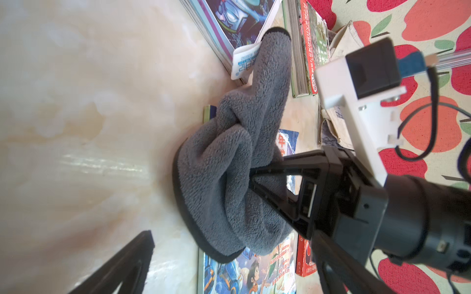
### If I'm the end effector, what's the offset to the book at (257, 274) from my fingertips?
3.2 centimeters to the right / 15.0 centimeters down / 5.7 centimeters forward

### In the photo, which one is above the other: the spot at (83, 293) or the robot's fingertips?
The robot's fingertips

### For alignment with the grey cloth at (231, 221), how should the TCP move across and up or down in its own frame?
0.1 centimeters to the left / 3.3 centimeters down

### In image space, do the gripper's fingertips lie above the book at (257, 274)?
Yes

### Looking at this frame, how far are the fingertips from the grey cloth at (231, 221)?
Roughly 5.0 centimeters

